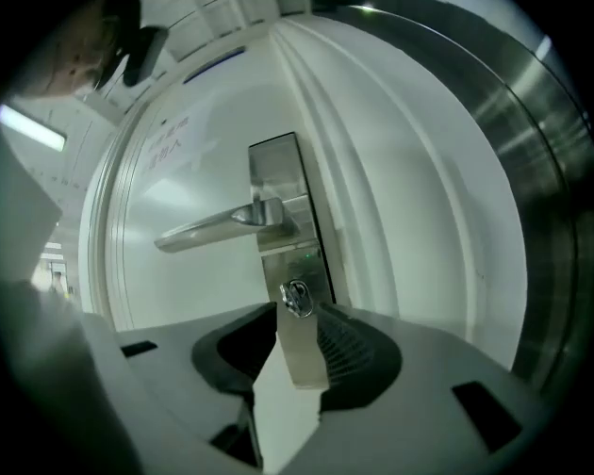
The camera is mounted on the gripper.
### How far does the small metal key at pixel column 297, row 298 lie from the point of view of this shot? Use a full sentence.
The z-distance from the camera to the small metal key at pixel column 297, row 298 is 13.5 cm.

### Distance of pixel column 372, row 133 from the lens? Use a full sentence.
The estimated depth of pixel column 372, row 133 from the camera is 10.9 cm.

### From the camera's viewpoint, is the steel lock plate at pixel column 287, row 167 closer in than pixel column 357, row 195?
No

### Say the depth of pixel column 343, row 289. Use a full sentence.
The picture puts pixel column 343, row 289 at a depth of 13.6 cm.

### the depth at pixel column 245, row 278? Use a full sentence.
Seen from the camera, pixel column 245, row 278 lies at a depth of 16.1 cm.

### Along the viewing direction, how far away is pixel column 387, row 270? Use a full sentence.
The distance between the lens and pixel column 387, row 270 is 10.1 cm.

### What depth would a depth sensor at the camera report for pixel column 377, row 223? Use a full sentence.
Pixel column 377, row 223 is at a depth of 10.7 cm.

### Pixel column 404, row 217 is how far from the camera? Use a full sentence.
Pixel column 404, row 217 lies at roughly 9.6 cm from the camera.

